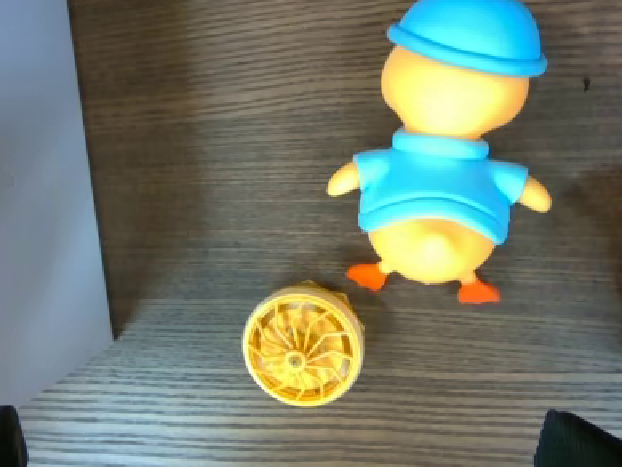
If the yellow duck drifted to the right in the image and the yellow toy wheel didn't move, would the two get closer horizontally? no
Pushing the yellow duck leftward: does that bring it nearer the image centre? yes
